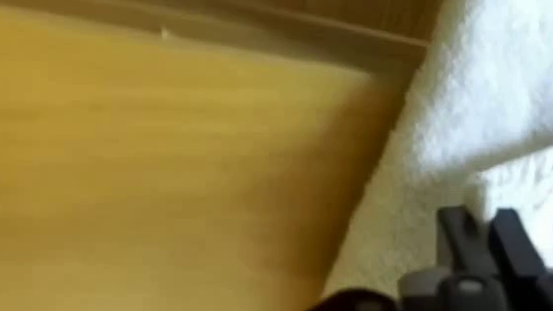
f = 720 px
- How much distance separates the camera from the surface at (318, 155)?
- 0.182 metres
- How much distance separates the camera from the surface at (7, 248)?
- 0.178 metres
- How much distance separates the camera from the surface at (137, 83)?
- 0.163 metres
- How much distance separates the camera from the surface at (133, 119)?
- 0.167 metres
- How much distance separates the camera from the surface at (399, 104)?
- 0.179 metres
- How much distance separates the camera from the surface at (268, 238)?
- 0.192 metres
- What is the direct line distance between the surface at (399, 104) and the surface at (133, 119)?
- 0.064 metres
